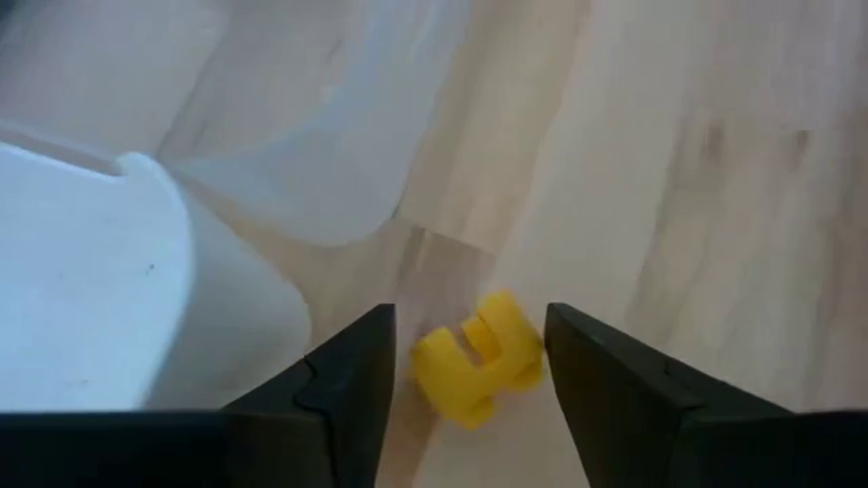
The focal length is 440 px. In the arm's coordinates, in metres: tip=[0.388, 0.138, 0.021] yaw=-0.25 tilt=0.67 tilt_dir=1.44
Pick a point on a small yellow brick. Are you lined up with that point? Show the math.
Small yellow brick: pixel (474, 365)
Where the gripper would land if lowered straight down: (478, 335)
Error right in the image ≈ -0.002 m
Error up in the image ≈ -0.009 m
Image right, in the arm's axes = (cos(yaw), sin(yaw)) = (cos(-0.25), sin(-0.25)) = (0.969, -0.247)
Image up, in the arm's axes = (-sin(yaw), cos(yaw)) = (0.247, 0.969)
Move = error right * image right + error up * image up = -0.002 * (0.969, -0.247) + (-0.009) * (0.247, 0.969) = (-0.004, -0.008) m
Goal = tip + move = (0.388, 0.138) + (-0.004, -0.008) = (0.384, 0.130) m
Distance to move = sqrt((-0.004)^2 + (-0.008)^2) = 0.009 m
Lined up (within 0.02 m)? 0.009 < 0.02, so yes
